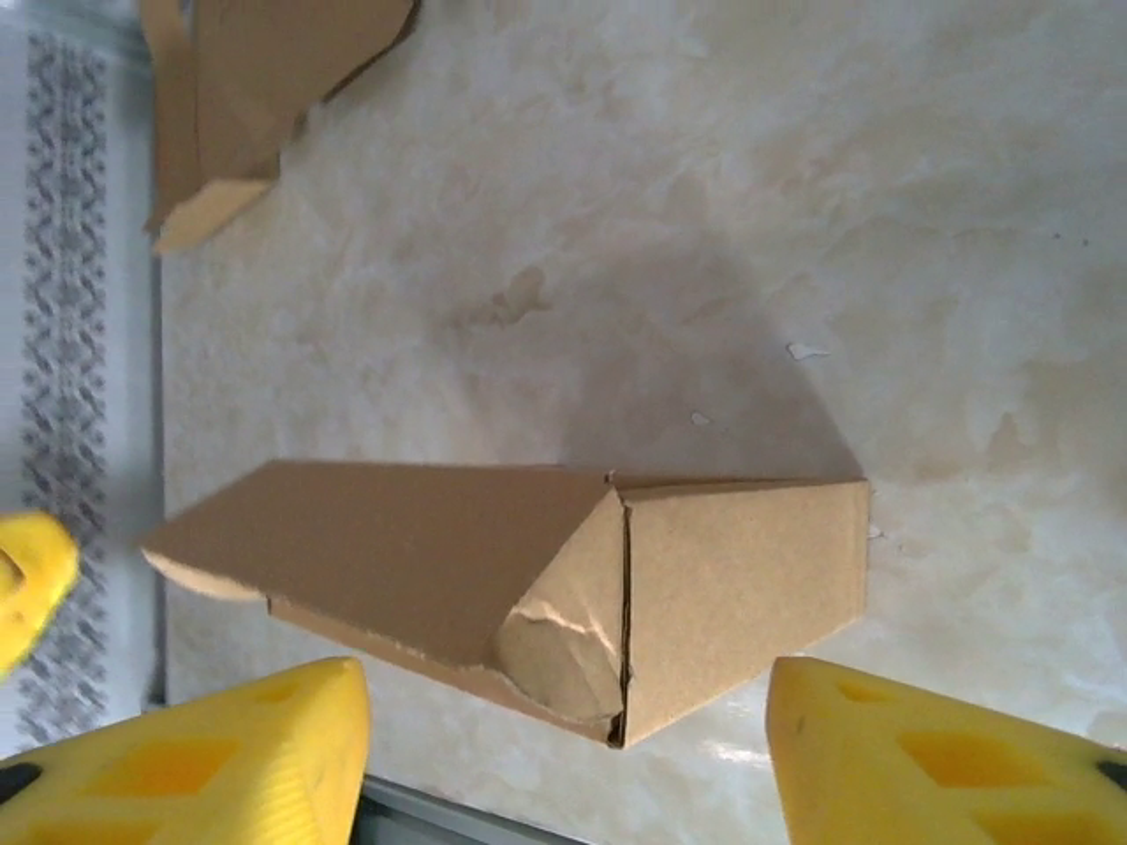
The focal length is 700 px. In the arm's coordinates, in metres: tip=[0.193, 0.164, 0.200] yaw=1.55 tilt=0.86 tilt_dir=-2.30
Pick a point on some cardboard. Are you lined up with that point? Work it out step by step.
Cardboard: pixel (596, 602)
Spot straight below the gripper: (935, 557)
Error right in the picture ~ -0.023 m
Error up in the picture ~ 0.005 m (measured parallel to the ground, though from here the point appears below the landing spot)
Picture right, in the arm's axes = (cos(yaw), sin(yaw)) = (cos(1.55), sin(1.55)) = (0.021, 1.000)
Picture up, in the arm's axes = (-sin(yaw), cos(yaw)) = (-1.000, 0.021)
Move = error right * picture right + error up * picture up = -0.023 * (0.021, 1.000) + 0.005 * (-1.000, 0.021) = (-0.005, -0.023) m
Goal = tip + move = (0.193, 0.164) + (-0.005, -0.023) = (0.188, 0.141) m
Length of the move = sqrt((-0.005)**2 + (-0.023)**2) = 0.024 m
Lined up (within 0.02 m)? 0.024 >= 0.02, so no
